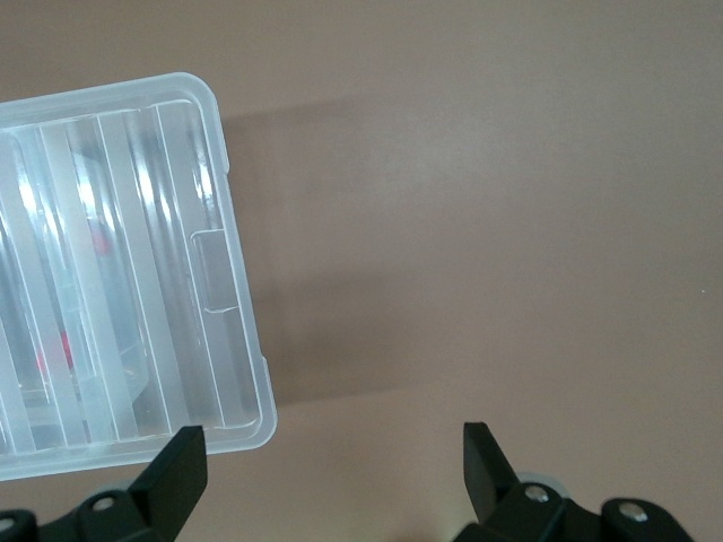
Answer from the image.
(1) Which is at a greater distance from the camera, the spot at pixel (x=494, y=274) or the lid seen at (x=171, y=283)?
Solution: The spot at pixel (x=494, y=274)
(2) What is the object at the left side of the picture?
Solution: A clear plastic container
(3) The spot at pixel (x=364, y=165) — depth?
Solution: About 600 mm
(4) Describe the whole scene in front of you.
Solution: A translucent plastic container with a ridged top lies on a plain, smooth beige-brown surface, partly cut off by the left edge of the view. Some small pinkish-red patches show through it, and it casts a soft shadow to its right. My two black gripper fingers reach in from the bottom, and the rest of the surface looks mostly empty.
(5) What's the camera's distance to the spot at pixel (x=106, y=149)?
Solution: About 477 mm
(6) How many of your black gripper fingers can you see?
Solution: Two
